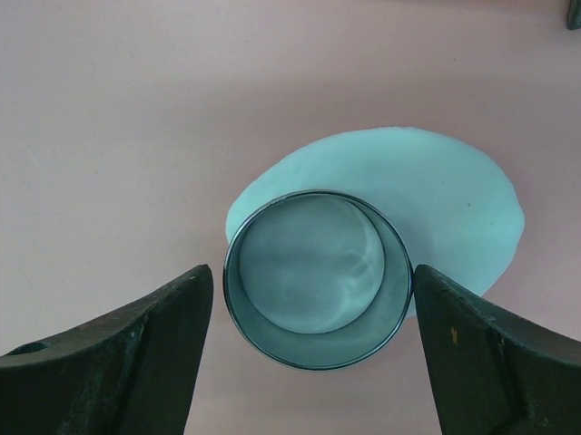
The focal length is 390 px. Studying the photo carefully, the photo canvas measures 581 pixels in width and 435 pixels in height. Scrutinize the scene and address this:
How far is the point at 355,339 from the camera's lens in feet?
0.53

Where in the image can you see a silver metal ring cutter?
(318,281)

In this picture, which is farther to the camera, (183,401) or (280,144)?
(280,144)

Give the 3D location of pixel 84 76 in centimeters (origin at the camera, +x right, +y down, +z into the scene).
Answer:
(-8.6, -5.9, 17.2)

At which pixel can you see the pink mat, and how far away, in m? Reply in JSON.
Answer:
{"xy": [102, 136], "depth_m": 0.174}

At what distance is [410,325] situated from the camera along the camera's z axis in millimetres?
185

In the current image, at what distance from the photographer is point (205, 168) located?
177 mm

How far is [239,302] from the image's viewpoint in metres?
0.17

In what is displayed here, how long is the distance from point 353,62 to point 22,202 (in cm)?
15.6

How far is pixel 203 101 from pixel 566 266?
19.1 centimetres

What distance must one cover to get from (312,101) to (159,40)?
0.229 feet

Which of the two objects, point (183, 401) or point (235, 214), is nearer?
point (183, 401)

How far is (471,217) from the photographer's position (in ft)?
0.55

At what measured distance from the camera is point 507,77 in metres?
0.18

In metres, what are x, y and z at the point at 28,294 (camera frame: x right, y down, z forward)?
(-0.114, 0.034, 0.180)

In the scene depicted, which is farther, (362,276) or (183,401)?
(362,276)

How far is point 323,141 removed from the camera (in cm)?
17.3

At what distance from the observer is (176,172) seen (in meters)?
0.18

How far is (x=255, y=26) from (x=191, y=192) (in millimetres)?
77

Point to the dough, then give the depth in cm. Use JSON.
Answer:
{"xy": [447, 208], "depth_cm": 16.7}
